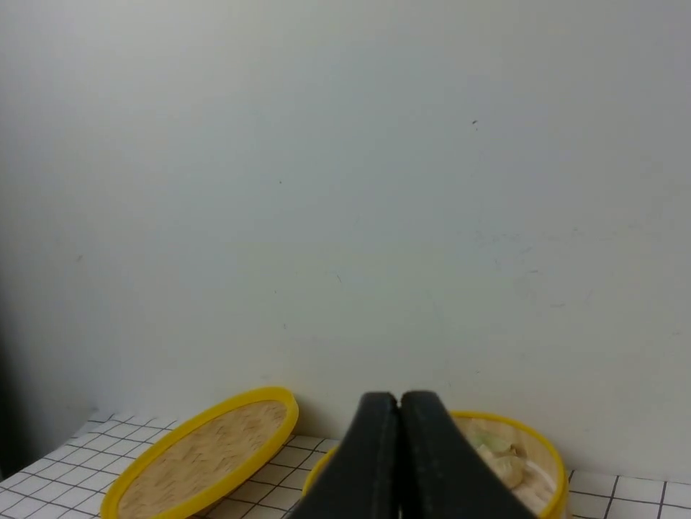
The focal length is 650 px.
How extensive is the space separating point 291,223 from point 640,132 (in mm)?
419

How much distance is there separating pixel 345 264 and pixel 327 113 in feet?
0.596

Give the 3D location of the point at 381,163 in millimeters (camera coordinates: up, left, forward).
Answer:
(108, -40, 737)

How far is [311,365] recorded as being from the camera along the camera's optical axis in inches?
35.02

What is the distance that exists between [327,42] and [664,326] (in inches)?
18.20

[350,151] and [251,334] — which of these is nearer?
[350,151]

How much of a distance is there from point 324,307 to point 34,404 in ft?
2.447

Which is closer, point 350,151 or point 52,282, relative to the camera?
point 350,151

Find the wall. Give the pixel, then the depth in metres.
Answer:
(407,179), 0.726 metres

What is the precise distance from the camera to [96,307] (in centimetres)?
108.7

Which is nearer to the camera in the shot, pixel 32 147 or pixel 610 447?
pixel 610 447

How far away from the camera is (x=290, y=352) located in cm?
90.1

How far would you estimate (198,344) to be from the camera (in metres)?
0.993

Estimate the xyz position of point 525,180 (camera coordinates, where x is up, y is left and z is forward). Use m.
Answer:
(0.080, -0.182, 0.657)

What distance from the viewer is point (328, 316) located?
0.846 meters

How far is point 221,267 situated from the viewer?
0.917 m

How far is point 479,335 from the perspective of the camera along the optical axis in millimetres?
739

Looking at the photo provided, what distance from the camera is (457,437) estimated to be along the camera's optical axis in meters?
0.093
